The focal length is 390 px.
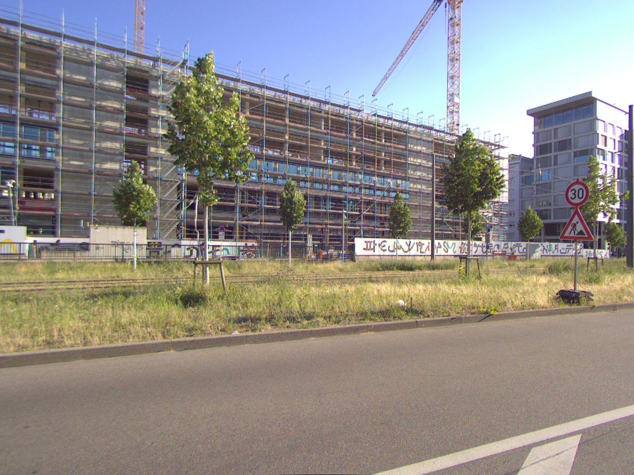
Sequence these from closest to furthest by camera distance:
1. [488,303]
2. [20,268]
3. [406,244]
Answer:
[488,303], [20,268], [406,244]

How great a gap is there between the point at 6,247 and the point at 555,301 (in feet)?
118

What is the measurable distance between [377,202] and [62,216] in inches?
1545

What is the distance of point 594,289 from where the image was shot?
10877 mm

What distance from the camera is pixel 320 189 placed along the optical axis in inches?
2096

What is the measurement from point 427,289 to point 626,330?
213 inches

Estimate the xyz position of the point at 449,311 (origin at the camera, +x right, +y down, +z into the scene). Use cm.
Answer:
(253, 136, 738)

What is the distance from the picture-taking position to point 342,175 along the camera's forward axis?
54.4m

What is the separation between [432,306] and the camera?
7919 millimetres

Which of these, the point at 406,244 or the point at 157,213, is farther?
the point at 406,244

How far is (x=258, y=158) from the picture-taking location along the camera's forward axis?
158 ft

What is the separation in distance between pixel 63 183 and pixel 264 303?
38.1 m

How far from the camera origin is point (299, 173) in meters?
49.4

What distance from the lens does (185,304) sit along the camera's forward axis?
8.73 metres

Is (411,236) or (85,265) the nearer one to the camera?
(85,265)

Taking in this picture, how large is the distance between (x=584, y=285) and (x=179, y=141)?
468 inches

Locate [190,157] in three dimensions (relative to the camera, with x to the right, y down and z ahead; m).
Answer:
(-3.15, -1.92, 9.86)

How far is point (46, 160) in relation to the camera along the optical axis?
37.3 meters

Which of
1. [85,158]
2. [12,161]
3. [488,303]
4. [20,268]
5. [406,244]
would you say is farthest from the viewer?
[406,244]

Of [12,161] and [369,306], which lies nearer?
[369,306]

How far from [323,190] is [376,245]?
10673 millimetres

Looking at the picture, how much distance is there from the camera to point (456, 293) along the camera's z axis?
9195mm

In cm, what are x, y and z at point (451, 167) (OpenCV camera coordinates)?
(502, -251, 1442)
